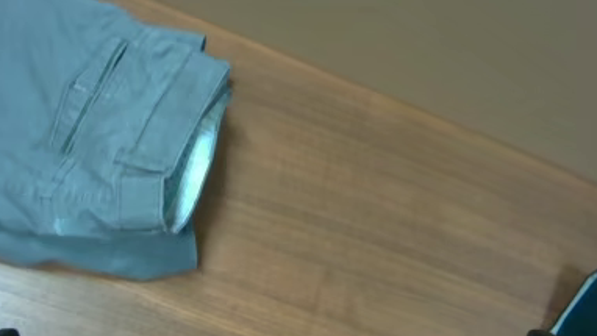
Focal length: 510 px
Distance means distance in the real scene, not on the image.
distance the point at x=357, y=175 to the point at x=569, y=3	281 mm
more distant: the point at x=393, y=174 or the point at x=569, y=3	the point at x=393, y=174
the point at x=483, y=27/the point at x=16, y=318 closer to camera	the point at x=16, y=318
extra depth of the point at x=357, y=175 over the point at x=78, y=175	174 mm
